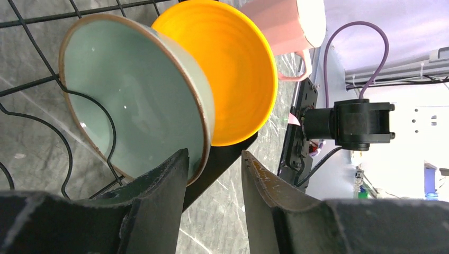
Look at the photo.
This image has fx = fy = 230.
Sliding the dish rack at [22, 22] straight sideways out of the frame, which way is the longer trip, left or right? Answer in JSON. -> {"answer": "right"}
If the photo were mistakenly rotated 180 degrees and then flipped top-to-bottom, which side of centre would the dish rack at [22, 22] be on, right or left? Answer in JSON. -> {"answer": "right"}
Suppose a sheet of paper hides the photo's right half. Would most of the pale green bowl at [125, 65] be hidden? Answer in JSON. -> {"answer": "no"}
